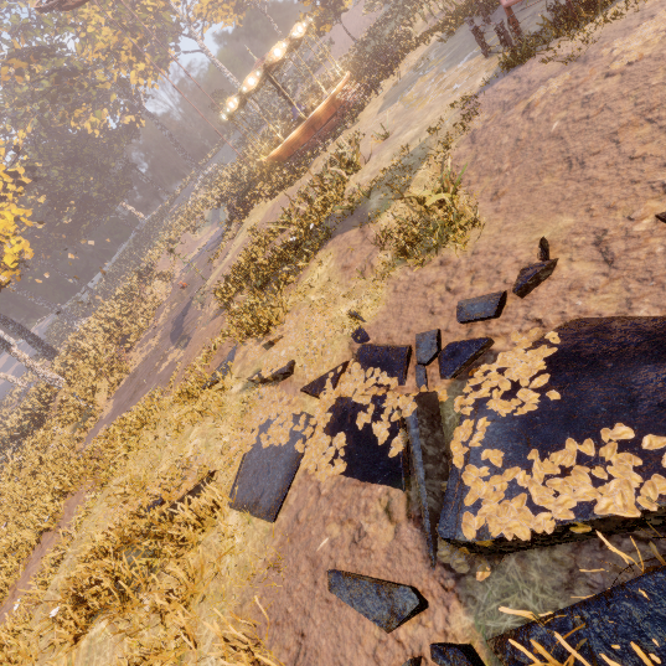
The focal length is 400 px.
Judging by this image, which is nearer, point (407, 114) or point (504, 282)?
point (504, 282)

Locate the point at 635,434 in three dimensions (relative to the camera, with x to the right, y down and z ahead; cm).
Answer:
(223, 75, 296)

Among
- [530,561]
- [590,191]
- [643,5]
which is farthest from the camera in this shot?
[643,5]

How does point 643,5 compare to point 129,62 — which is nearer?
point 643,5

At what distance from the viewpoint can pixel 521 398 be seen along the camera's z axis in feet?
12.3

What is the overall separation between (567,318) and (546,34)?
29.2 feet

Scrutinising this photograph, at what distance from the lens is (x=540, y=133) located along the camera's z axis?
21.6ft

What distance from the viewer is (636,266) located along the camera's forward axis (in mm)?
4035

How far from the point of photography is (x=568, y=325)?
4.09m

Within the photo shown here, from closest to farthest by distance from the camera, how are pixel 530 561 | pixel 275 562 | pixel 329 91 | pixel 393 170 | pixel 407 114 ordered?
1. pixel 530 561
2. pixel 275 562
3. pixel 393 170
4. pixel 407 114
5. pixel 329 91

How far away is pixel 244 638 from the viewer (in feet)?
13.8

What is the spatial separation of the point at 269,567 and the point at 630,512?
3.84m

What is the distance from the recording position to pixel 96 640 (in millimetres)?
5907

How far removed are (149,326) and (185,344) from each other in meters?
11.7

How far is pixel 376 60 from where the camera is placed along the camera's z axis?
94.0ft

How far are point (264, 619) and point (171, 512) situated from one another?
128 inches

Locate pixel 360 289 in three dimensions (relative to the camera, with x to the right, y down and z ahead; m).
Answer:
(0.54, -0.87, 7.87)

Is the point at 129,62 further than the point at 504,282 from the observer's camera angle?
Yes

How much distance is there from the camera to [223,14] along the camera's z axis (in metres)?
51.4

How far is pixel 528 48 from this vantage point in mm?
8782

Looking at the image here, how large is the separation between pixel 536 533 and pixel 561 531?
6.5 inches

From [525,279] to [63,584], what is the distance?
9.18 m

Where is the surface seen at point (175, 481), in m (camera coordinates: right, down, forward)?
(-2.96, 2.79, 7.52)
